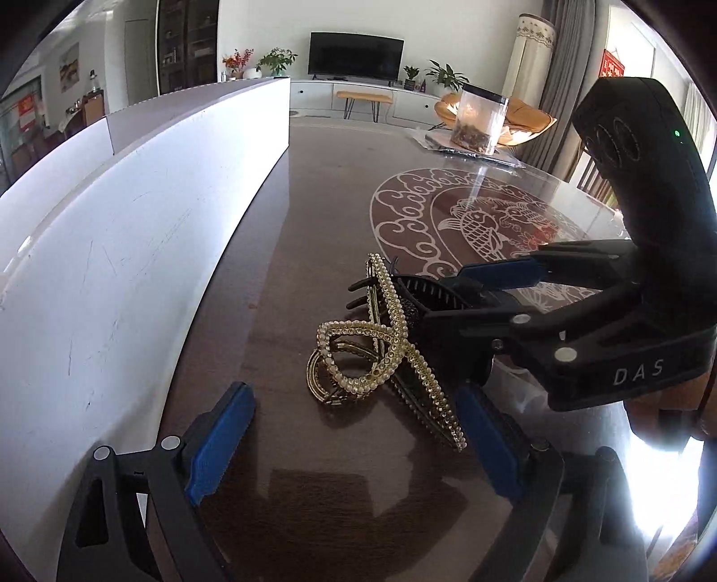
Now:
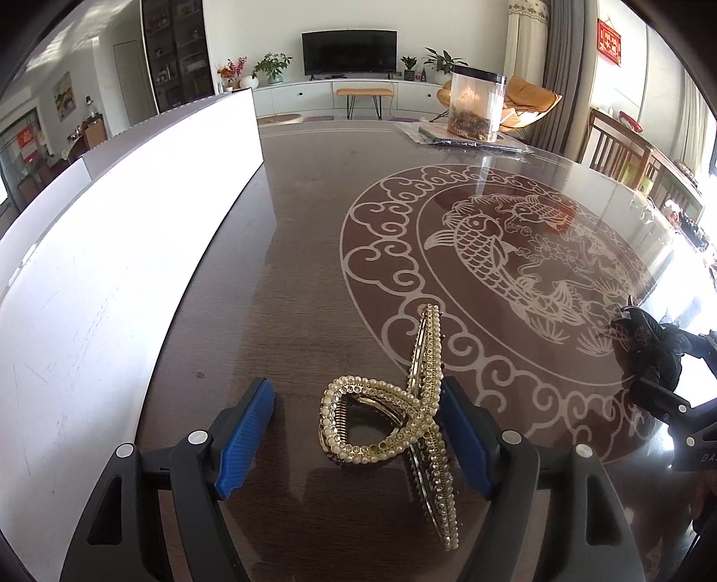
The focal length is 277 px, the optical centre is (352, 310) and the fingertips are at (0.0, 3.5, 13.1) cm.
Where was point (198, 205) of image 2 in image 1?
[245, 170]
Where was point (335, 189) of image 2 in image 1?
[359, 176]
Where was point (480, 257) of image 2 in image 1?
[481, 241]
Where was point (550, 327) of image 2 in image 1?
[536, 296]
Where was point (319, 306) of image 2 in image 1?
[359, 260]
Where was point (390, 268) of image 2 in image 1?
[413, 239]
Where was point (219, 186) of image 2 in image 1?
[260, 158]
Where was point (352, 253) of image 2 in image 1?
[381, 225]
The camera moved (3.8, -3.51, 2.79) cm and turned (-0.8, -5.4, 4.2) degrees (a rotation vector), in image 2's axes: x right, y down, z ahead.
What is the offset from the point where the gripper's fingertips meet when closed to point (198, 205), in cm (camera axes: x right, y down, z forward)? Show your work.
In image 1: (245, 170)
Lens distortion: too large to triangulate
Estimated depth: about 16.9 cm
Right of the camera: about -11.3 cm
Down from the camera: about -7.7 cm
Offset = (right, down, depth) - fingertips = (-11.3, -7.7, 16.9) - (0.0, 3.5, 13.1) = (-11.3, -11.2, 3.8) cm
Between the fingers? no
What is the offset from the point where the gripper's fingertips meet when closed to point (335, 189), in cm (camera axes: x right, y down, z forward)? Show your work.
In image 1: (359, 176)
Lens distortion: small
Without the rotation = (359, 176) rotated by (0.8, 5.4, -4.2) degrees = (375, 169)
Parallax in x = 375 - 335 = 40 px
Pixels from centre = 375 - 352 = 23 px
Depth = (focal length * move right - pixels from centre * move ahead) / parallax = (277 * 3.8 - 23 * 2.79) / 40 = (1052.6 - 64.17) / 40 = 988.43 / 40 = 24.7 cm
Right of the camera: about -1.6 cm
Down from the camera: about -11.6 cm
Offset = (right, down, depth) - fingertips = (-1.6, -11.6, 24.7) - (0.0, 3.5, 13.1) = (-1.6, -15.1, 11.6) cm
Between the fingers? no
